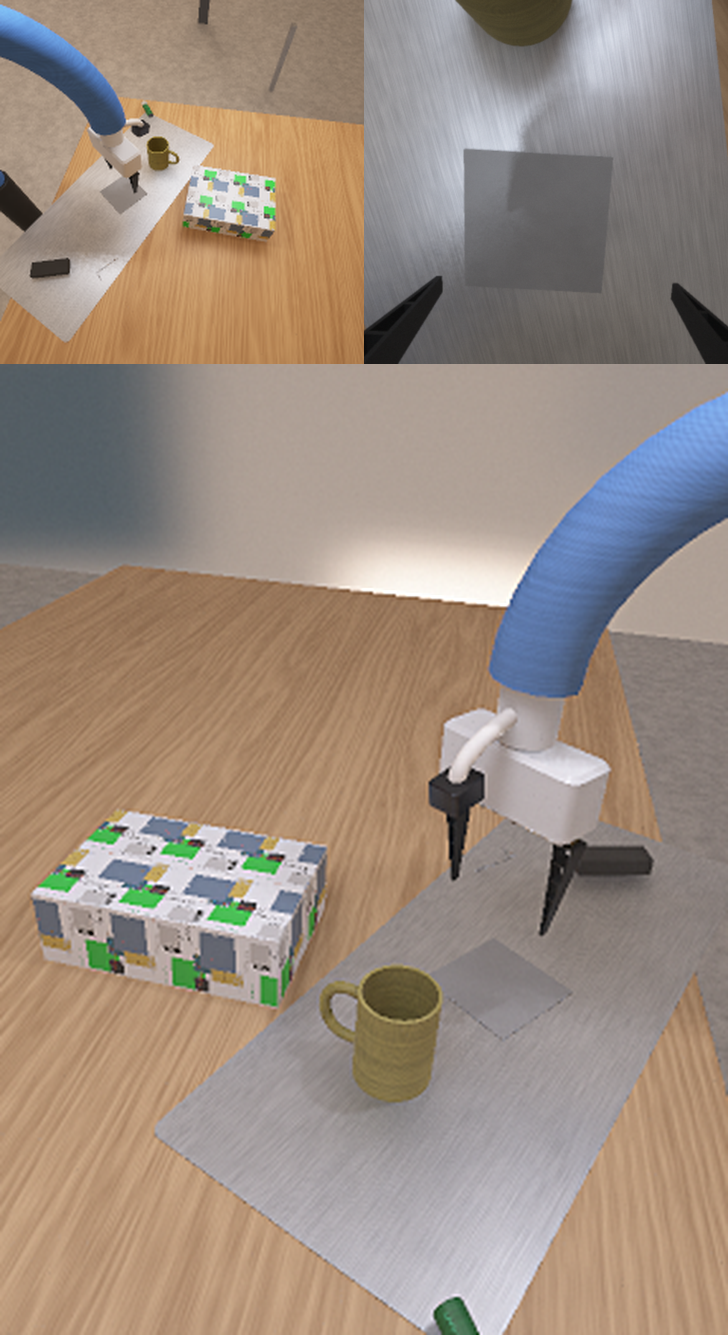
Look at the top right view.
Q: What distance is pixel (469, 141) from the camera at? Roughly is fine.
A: approximately 22 cm
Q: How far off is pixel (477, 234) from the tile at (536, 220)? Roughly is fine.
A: approximately 4 cm
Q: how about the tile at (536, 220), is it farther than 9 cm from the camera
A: yes
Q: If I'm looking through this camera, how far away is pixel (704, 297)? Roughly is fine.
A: approximately 23 cm
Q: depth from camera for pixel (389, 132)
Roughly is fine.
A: approximately 22 cm
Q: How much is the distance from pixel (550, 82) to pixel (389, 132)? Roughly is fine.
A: approximately 11 cm
